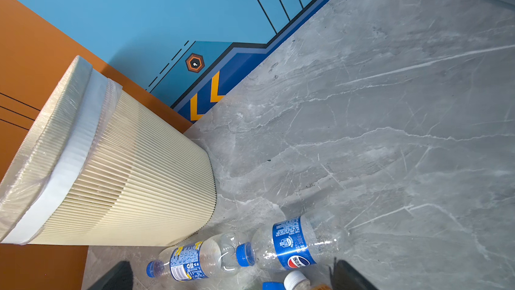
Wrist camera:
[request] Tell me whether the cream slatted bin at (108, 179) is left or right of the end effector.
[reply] left
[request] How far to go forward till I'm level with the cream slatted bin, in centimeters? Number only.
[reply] 16.7
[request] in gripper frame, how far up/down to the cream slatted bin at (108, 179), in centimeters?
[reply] down by 6.1
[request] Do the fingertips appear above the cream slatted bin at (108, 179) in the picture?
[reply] no
